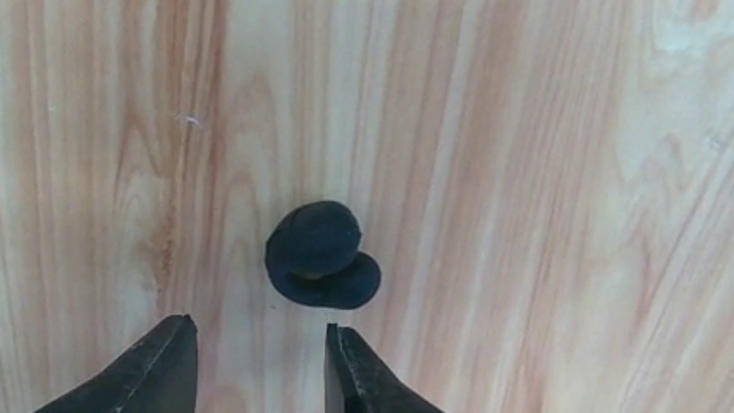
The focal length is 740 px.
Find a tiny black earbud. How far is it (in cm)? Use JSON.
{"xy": [322, 272], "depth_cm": 15.8}
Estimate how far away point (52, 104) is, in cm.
13.5
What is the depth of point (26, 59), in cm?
13.0
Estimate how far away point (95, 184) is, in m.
0.144
